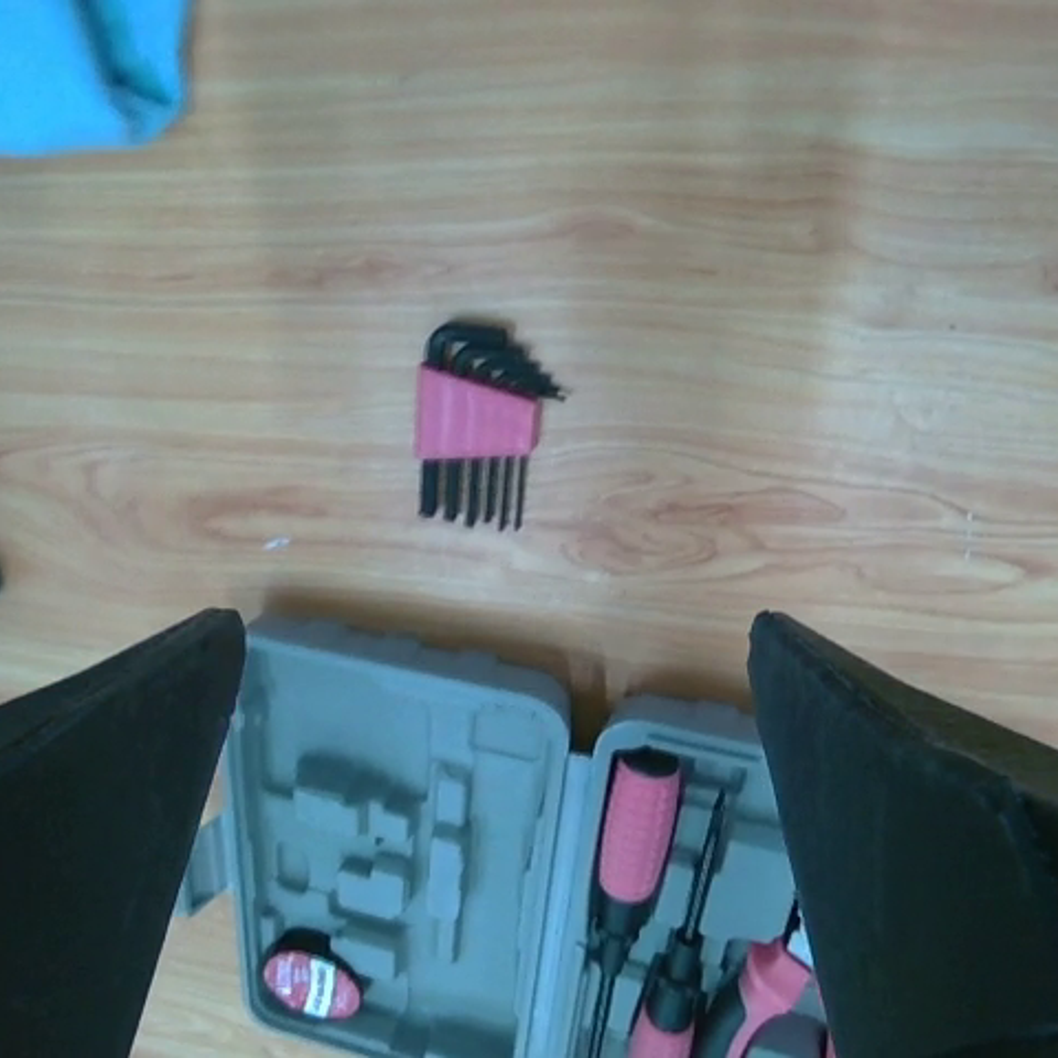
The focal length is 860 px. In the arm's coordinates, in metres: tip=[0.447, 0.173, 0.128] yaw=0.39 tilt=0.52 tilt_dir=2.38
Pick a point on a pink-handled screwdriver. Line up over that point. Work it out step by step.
Pink-handled screwdriver: at (646, 787)
Where the gripper would land: (593, 445)
Error right in the image ≈ 0.024 m
Error up in the image ≈ -0.102 m
Image right, in the arm's axes = (cos(yaw), sin(yaw)) = (cos(0.39), sin(0.39)) = (0.925, 0.380)
Image up, in the arm's axes = (-sin(yaw), cos(yaw)) = (-0.380, 0.925)
Move = error right * image right + error up * image up = 0.024 * (0.925, 0.380) + (-0.102) * (-0.380, 0.925) = (0.061, -0.085) m
Goal = tip + move = (0.447, 0.173) + (0.061, -0.085) = (0.508, 0.088) m
Distance to move = sqrt(0.061^2 + (-0.085)^2) = 0.105 m
Lined up to begin with (within 0.02 m)? 0.105 >= 0.02, so no
